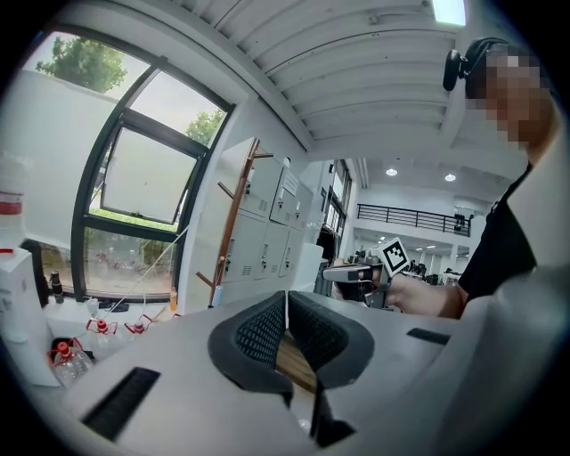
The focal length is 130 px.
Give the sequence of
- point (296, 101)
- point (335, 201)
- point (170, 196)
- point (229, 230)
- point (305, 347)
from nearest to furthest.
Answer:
1. point (305, 347)
2. point (229, 230)
3. point (170, 196)
4. point (296, 101)
5. point (335, 201)

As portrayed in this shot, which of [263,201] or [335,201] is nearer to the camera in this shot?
[263,201]

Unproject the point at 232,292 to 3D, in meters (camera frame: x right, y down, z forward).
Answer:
(-0.360, 0.439, 0.798)

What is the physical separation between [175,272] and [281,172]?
137.9 centimetres

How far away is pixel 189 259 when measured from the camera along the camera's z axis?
975mm

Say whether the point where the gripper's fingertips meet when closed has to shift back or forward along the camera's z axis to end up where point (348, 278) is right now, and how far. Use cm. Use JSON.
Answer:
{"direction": "forward", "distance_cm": 15.0}

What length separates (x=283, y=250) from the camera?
1.18 m

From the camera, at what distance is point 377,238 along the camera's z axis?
20.579 ft

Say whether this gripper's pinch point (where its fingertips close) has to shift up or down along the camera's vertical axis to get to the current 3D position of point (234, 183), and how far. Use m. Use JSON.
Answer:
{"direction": "up", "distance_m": 0.308}

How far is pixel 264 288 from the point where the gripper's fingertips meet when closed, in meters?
1.08

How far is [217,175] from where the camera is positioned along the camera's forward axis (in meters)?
0.92

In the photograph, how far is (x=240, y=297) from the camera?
861mm

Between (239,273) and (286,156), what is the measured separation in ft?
5.21

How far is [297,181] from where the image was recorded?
1184 mm

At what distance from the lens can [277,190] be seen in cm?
100.1

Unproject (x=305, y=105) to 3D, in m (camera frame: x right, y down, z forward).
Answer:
(0.240, -1.582, 1.400)

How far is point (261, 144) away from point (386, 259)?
0.94 metres

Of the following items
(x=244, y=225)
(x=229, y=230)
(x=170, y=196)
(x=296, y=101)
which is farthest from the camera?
(x=296, y=101)

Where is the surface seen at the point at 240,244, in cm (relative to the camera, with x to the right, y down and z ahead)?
(-28.6, 11.4, 81.1)

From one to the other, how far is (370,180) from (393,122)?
622.7cm

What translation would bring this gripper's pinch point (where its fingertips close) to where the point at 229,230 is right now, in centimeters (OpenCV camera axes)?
(-25.6, -3.6, 44.4)

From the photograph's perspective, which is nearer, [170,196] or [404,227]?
[170,196]

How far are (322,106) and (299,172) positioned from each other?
3.258 feet

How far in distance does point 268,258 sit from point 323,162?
250.3cm

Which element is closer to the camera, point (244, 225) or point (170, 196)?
point (244, 225)

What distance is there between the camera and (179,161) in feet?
3.38

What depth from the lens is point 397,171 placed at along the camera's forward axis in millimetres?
5038
